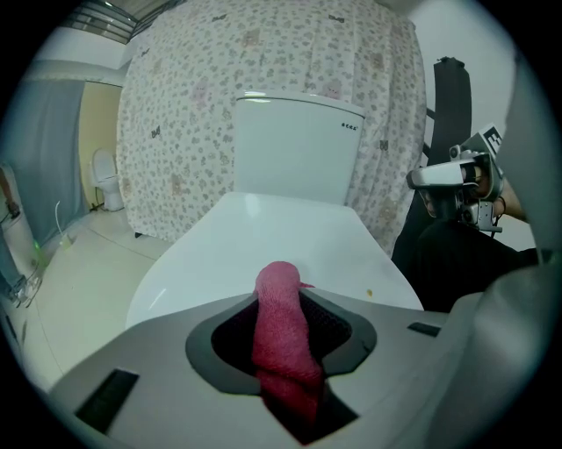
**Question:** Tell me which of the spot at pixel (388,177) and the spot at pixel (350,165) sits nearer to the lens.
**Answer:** the spot at pixel (350,165)

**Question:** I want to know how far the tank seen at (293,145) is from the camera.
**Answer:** approximately 30.9 cm

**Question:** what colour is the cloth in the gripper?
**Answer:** Reddish pink

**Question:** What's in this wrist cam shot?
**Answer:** A gripper holding a reddish-pink cloth over a white toilet with its lid closed, with a patterned curtain behind it and another toilet off to the left.

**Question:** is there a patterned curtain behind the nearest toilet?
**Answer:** Yes, a patterned curtain hangs behind it.

